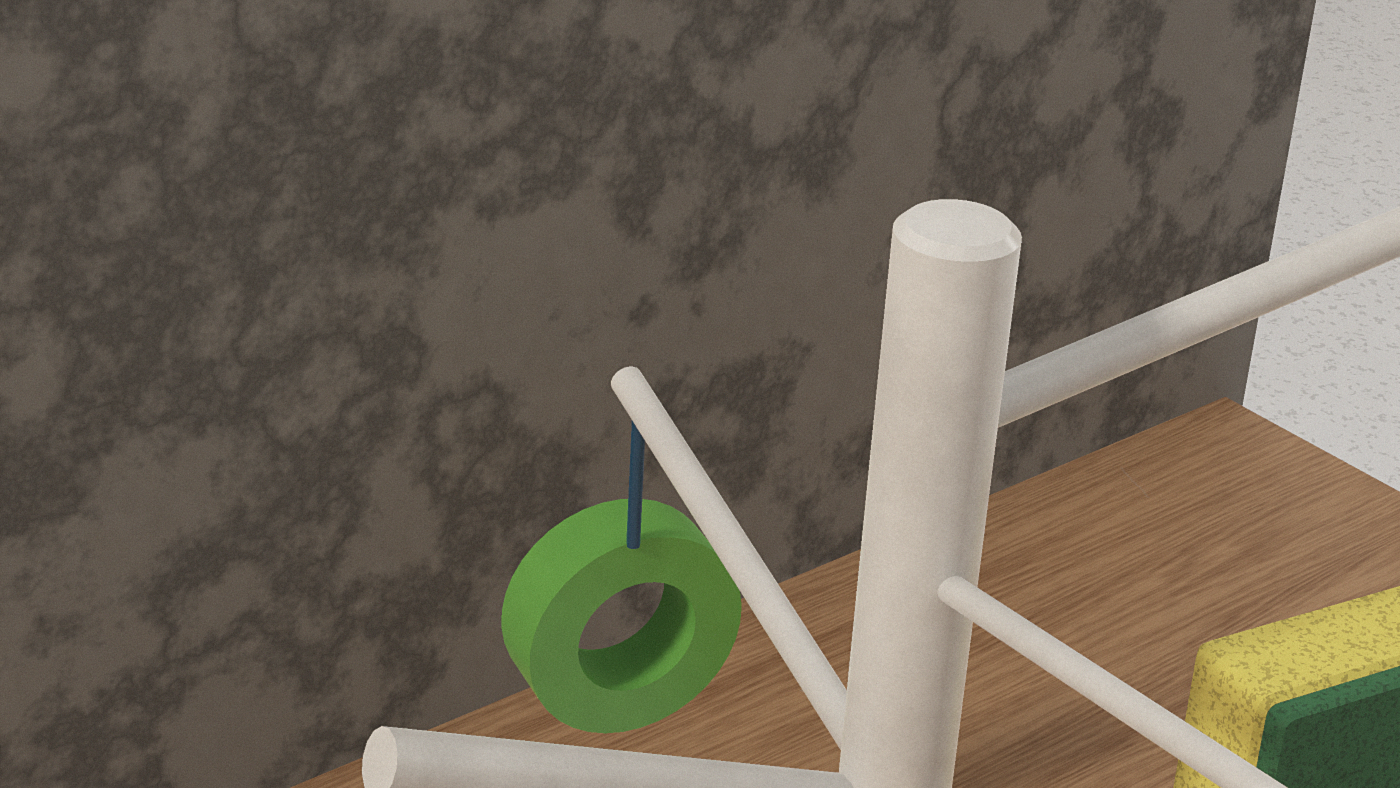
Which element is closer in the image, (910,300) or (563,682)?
(910,300)

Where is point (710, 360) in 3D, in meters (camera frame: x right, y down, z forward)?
(0.003, -0.010, 0.787)

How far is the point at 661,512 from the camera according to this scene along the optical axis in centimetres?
63.6

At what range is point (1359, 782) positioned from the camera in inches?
21.21

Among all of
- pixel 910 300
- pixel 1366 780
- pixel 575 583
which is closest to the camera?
pixel 910 300

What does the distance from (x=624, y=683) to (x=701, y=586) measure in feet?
0.11

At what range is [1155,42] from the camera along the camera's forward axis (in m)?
0.86

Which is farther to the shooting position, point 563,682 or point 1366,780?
point 563,682

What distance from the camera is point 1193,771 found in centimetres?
54.9

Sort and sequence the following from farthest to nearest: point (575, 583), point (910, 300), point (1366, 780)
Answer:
point (575, 583) → point (1366, 780) → point (910, 300)

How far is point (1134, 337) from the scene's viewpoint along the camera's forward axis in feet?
1.59

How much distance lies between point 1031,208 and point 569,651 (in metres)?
0.30

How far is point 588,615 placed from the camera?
62.5 centimetres

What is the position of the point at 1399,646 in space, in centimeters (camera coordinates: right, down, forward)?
(14.8, 5.4, 54.1)

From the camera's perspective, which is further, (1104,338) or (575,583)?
(575,583)

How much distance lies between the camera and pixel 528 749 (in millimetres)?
466

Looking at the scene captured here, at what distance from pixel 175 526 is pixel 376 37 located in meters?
0.14

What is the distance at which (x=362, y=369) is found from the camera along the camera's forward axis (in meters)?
0.70

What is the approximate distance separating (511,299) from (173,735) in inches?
6.07

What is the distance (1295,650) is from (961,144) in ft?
1.03

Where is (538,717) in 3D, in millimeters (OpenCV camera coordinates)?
(-50, 100, 784)

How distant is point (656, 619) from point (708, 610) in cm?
2.2

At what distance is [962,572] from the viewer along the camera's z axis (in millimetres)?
481
